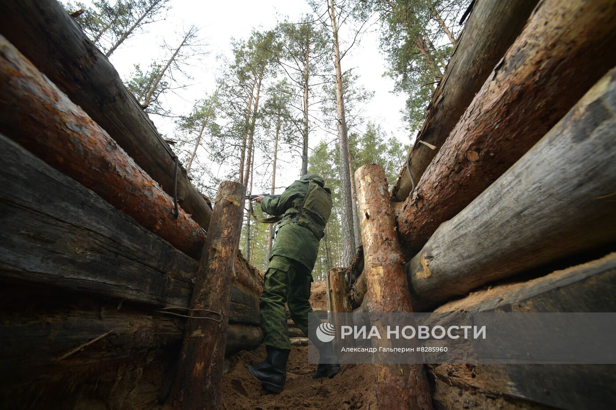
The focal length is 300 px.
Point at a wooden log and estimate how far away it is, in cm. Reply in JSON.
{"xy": [339, 290], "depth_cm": 253.9}
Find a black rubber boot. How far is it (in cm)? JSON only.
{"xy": [272, 370], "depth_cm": 189.9}
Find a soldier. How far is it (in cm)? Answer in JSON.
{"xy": [292, 277], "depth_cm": 224.3}
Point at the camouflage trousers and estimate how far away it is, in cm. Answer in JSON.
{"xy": [281, 292], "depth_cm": 211.9}
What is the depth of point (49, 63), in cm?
117.2
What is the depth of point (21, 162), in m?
0.912
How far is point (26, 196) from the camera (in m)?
0.915
